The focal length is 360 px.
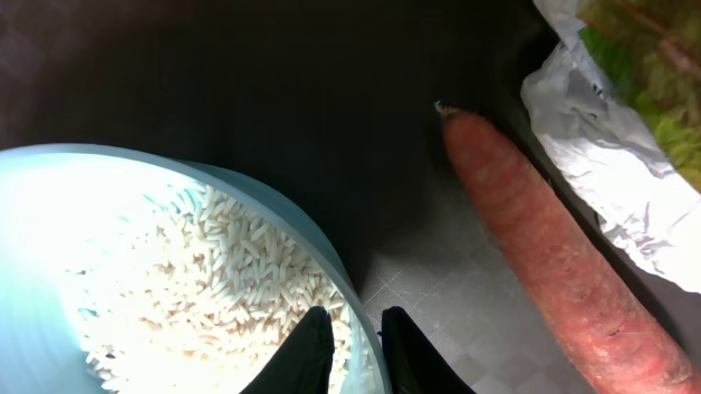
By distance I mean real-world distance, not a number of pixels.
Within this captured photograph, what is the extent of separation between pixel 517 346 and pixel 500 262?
0.03 meters

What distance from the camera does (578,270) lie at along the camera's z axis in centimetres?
9.4

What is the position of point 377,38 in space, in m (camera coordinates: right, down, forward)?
(0.008, -0.044, 0.101)

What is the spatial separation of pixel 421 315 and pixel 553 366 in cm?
5.1

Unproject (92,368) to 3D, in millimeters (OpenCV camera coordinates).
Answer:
(-87, 58, 121)

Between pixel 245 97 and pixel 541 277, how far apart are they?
97 mm

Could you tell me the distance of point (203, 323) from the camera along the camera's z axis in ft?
0.34

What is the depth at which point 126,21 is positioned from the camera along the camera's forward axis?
103 mm

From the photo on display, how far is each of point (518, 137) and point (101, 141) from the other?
0.416 feet

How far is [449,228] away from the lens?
4.49 inches

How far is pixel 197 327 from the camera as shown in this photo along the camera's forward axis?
0.10 metres

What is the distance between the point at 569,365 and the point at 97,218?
0.16 metres

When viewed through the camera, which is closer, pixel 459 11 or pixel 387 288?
pixel 459 11

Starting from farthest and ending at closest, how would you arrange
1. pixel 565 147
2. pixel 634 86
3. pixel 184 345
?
pixel 184 345
pixel 565 147
pixel 634 86

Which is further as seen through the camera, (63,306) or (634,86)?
(63,306)

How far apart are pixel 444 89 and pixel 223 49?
0.06m

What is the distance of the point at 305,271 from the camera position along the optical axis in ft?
0.36

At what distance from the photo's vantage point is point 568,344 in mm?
102

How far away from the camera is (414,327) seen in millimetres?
80

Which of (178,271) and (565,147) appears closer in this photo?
(565,147)

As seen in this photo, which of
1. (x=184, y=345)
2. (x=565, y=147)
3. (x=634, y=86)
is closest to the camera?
(x=634, y=86)

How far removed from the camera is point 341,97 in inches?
4.16

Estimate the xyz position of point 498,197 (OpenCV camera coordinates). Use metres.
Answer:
(0.038, 0.000, 0.094)
